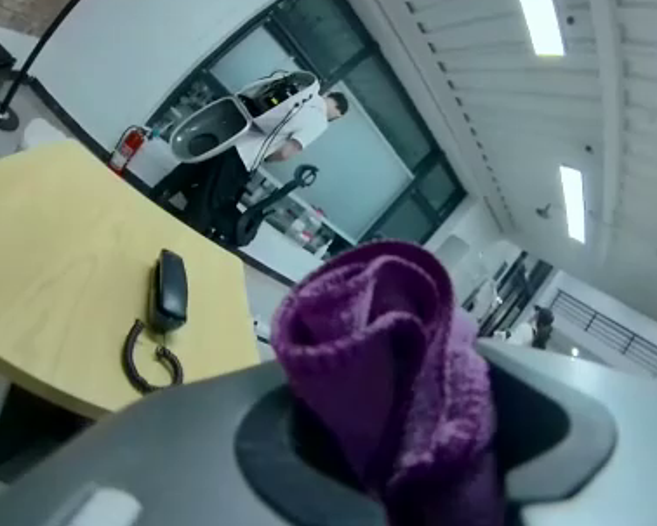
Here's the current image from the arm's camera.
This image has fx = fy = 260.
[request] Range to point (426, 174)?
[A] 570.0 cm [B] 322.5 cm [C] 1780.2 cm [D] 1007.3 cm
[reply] B
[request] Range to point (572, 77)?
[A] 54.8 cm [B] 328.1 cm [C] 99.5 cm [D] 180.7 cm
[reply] C
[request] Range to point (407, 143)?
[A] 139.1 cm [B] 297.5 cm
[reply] B
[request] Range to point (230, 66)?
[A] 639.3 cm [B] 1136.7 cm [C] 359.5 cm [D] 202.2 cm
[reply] D
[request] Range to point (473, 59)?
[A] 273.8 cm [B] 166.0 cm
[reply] B
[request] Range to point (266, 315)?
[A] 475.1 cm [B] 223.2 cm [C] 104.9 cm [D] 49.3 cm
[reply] B
